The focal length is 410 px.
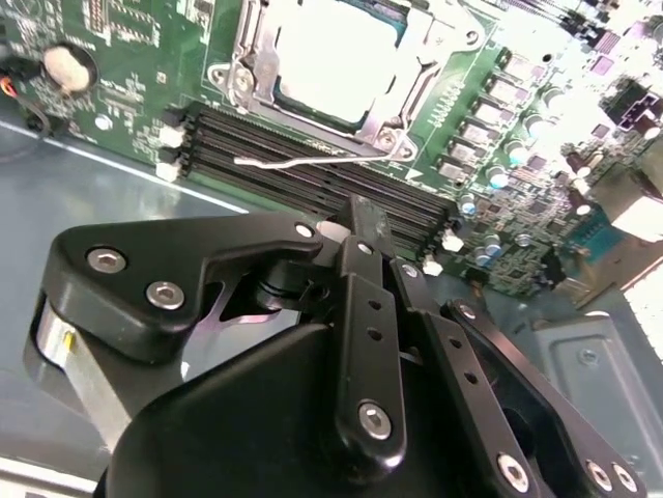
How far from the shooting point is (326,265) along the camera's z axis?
115 millimetres

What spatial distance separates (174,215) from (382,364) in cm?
16.5

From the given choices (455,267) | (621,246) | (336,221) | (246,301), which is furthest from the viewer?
(455,267)

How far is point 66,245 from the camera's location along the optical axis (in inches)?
2.86

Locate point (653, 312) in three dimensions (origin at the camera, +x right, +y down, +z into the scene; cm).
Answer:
(14.1, 2.9, 17.7)

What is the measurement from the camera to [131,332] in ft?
0.225

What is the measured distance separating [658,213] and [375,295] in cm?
15.2

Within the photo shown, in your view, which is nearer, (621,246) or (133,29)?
(133,29)

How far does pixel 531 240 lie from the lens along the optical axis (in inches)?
8.97

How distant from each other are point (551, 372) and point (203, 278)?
0.171m

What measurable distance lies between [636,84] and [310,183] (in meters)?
0.150

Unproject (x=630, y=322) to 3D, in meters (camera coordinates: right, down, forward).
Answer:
(0.138, 0.035, 0.186)

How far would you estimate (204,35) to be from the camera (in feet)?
0.579

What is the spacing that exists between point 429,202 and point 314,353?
0.491 ft

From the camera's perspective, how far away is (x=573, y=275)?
0.213 metres

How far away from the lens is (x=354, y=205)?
151 millimetres

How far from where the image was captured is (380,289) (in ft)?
0.336

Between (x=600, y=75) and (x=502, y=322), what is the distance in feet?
0.437

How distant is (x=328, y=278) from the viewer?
0.381 ft

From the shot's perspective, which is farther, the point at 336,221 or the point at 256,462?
the point at 336,221

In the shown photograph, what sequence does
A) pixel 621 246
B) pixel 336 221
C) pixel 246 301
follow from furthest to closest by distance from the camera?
1. pixel 621 246
2. pixel 336 221
3. pixel 246 301

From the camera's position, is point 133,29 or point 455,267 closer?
point 133,29

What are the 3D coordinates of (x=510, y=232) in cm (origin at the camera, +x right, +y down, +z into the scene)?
(9.9, -0.7, 22.6)
